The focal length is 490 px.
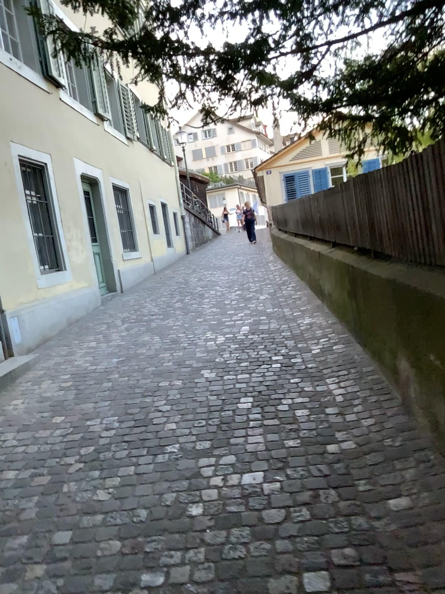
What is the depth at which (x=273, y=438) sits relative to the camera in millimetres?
2834

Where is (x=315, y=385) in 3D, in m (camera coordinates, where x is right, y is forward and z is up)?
(0.67, 3.52, -0.67)

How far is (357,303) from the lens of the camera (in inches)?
159

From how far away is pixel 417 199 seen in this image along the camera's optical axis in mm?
2670

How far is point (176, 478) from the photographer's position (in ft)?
8.32

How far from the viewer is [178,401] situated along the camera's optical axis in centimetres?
356

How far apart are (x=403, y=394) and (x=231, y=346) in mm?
2177

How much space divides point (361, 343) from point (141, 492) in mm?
2318

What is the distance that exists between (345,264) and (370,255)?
1.58 ft

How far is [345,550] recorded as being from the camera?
188 centimetres

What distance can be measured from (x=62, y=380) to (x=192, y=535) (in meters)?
2.59

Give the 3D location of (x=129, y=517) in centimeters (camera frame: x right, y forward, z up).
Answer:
(-42, 224, -103)

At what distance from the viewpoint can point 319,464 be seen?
98.2 inches

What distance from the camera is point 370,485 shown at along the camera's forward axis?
2.25m

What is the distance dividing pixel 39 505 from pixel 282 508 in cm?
118

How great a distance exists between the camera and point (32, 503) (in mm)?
2439

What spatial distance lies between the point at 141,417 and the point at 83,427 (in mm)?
384

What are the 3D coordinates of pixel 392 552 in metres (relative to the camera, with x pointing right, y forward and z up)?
(0.63, 1.84, -0.97)
